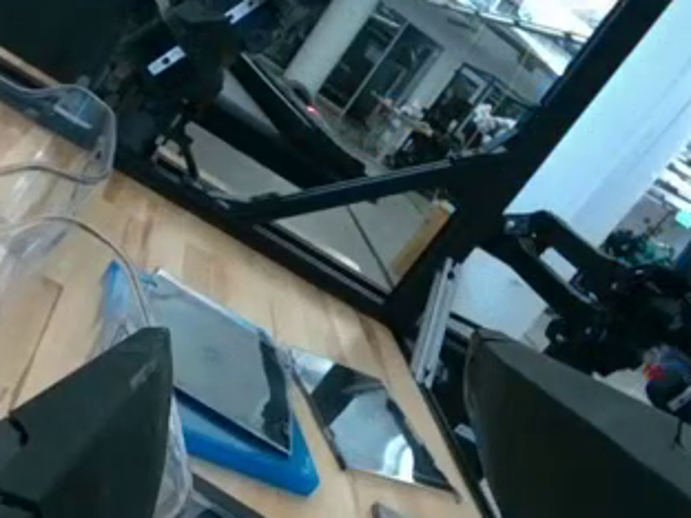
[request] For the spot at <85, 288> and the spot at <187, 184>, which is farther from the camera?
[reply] spot at <187, 184>
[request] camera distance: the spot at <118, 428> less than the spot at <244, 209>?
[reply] yes
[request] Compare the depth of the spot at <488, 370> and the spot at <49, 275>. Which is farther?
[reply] spot at <49, 275>
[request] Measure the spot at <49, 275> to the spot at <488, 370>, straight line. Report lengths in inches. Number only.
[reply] 13.3
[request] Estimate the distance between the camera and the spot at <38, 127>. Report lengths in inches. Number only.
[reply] 20.4
